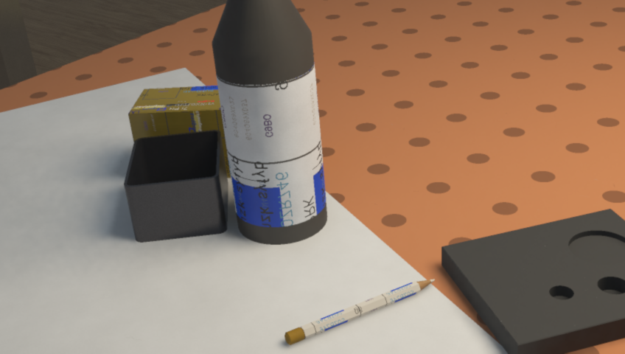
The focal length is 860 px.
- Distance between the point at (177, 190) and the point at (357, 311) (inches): 6.7
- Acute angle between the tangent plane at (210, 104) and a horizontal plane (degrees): 0
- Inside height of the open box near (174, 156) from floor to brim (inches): 1.8
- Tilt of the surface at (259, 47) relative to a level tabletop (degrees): 63
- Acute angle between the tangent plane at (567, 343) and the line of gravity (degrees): 0
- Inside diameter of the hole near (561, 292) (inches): 0.6
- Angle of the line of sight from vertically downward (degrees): 62
